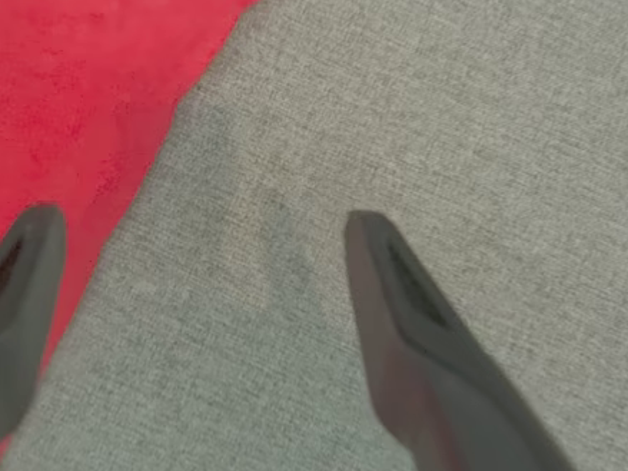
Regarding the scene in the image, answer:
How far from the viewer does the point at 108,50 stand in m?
0.20

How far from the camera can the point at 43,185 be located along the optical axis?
0.19 metres

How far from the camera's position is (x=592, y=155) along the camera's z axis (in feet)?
0.76

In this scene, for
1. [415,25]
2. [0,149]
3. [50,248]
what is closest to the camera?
[50,248]

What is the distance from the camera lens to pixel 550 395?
0.23 m

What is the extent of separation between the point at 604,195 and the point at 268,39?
0.11m

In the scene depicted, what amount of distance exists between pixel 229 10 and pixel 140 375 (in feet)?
0.37

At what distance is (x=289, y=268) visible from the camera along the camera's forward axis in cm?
21.2

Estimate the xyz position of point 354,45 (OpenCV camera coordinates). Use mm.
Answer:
(12, -58, 215)

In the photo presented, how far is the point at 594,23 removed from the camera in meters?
0.23

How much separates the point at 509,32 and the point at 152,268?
0.13 meters

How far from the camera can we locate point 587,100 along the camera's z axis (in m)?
0.23

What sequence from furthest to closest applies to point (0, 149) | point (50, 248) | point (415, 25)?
point (415, 25) > point (0, 149) > point (50, 248)

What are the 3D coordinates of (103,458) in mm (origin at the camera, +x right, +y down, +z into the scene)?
(-62, 66, 205)

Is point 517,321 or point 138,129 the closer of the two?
point 138,129

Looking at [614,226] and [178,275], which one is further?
[614,226]

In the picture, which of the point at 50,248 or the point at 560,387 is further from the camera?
the point at 560,387

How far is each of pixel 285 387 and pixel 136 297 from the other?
51 mm

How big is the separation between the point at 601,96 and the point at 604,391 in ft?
0.29

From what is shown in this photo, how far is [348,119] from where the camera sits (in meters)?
0.21

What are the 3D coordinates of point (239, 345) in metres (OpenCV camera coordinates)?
(-0.022, 0.032, 0.210)

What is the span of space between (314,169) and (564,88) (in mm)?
82

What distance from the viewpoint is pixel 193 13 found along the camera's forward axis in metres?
0.20
